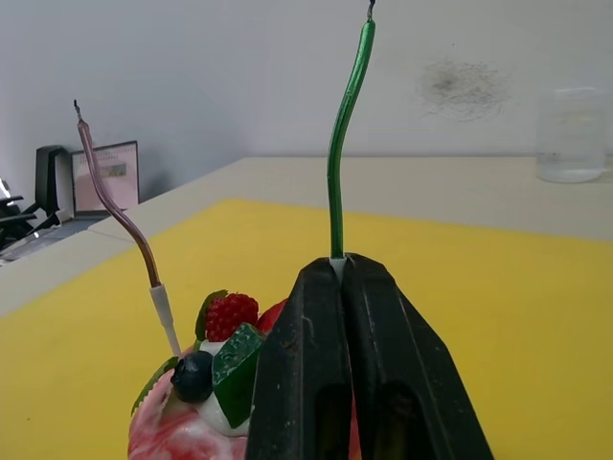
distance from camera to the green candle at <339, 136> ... 8.8 centimeters
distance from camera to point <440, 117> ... 57.2 centimeters
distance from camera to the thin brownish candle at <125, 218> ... 14.7 centimeters
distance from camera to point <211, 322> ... 12.6 centimeters
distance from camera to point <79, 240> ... 55.4 centimeters
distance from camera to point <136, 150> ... 101.2 centimeters
